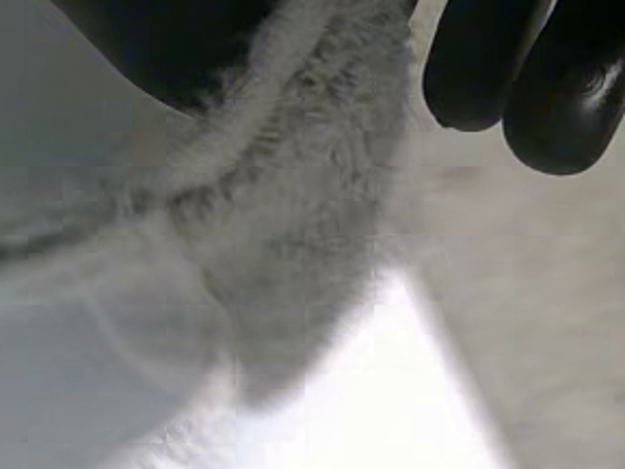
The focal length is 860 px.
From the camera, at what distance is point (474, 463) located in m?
0.59

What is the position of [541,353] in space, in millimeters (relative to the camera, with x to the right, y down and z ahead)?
(167, 87, 610)

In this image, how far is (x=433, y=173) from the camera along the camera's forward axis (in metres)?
0.64

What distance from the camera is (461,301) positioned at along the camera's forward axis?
635mm

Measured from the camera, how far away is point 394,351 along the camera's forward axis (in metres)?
0.58

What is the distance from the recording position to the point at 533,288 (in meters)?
0.61

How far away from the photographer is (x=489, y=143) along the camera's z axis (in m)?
0.61

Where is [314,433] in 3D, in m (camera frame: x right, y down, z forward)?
(0.003, 0.108, 0.472)

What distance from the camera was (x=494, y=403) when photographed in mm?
630

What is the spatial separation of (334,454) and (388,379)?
0.09 metres

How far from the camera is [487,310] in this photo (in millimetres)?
627

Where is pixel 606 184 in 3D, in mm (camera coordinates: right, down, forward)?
(207, -35, 578)

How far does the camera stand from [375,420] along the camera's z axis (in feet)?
1.72
